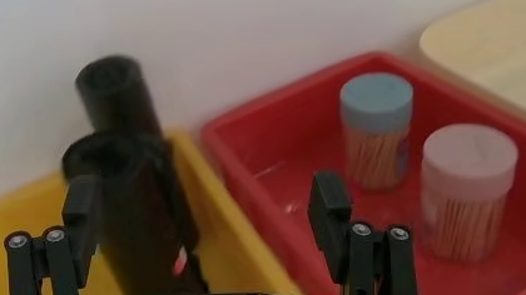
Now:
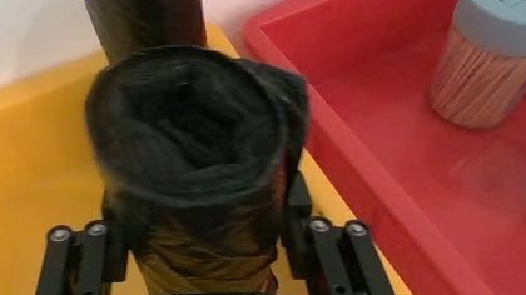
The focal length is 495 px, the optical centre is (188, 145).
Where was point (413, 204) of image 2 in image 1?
[294, 224]
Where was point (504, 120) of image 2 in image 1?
[400, 184]
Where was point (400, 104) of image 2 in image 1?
hidden
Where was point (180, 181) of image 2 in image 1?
[111, 176]
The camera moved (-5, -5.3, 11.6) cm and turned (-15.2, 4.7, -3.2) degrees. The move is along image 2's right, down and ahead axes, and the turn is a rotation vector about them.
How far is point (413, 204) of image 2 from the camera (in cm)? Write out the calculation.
In image 1: (294, 224)
Lens distortion: small
With the camera's turn undone = (294, 224) rotated by (15.2, -4.7, 3.2) degrees = (250, 96)
Parallax in x = 250 - 413 = -163 px
Pixels from centre = 250 - 188 = 62 px
Depth = (focal length * move right - pixels from centre * move ahead) / parallax = (495 * (-5) - 62 * 11.6) / (-163) = (-2475 - 719.2) / (-163) = -3194.2 / (-163) = 19.6 cm
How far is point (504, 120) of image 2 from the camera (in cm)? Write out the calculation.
In image 1: (400, 184)
Lens distortion: small
With the camera's turn undone = (400, 184) rotated by (15.2, -4.7, 3.2) degrees = (357, 63)
Parallax in x = 357 - 504 = -147 px
Pixels from centre = 357 - 188 = 169 px
Depth = (focal length * move right - pixels from centre * move ahead) / parallax = (495 * (-5) - 169 * 11.6) / (-147) = (-2475 - 1960.4) / (-147) = -4435.4 / (-147) = 30.2 cm
